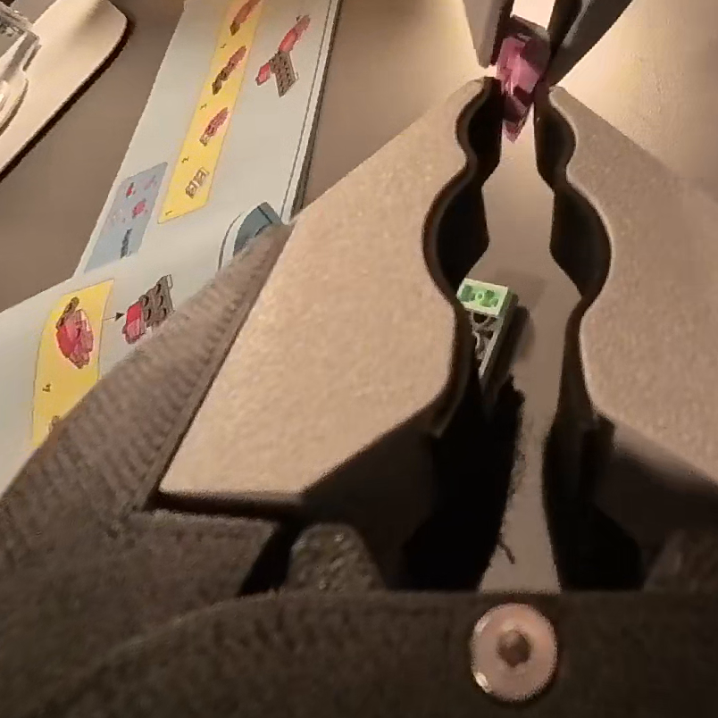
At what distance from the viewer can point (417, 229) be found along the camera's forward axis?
0.094 meters

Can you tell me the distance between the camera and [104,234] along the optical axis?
13.86 inches

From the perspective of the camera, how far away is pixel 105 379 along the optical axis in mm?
85

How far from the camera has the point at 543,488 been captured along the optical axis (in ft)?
0.571

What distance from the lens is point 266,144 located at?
0.301m

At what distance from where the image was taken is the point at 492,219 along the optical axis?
0.210m

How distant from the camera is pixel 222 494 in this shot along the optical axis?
7.4cm

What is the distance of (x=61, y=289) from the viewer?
0.297m

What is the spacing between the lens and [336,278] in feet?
0.297
